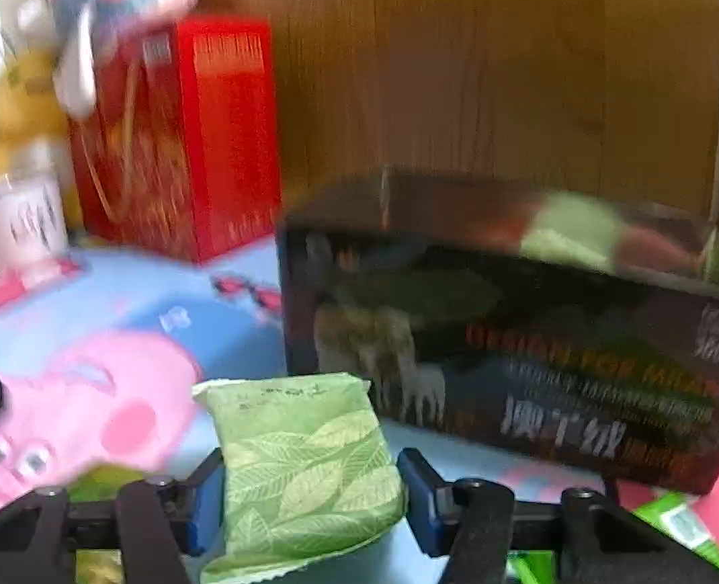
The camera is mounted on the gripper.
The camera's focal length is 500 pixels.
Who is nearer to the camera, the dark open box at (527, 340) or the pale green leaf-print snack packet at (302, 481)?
The pale green leaf-print snack packet
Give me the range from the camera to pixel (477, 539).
7cm
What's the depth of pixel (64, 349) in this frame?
26cm
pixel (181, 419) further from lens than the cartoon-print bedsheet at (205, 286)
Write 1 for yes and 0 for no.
0
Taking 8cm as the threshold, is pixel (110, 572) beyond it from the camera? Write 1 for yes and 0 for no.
1
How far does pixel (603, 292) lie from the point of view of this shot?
15cm
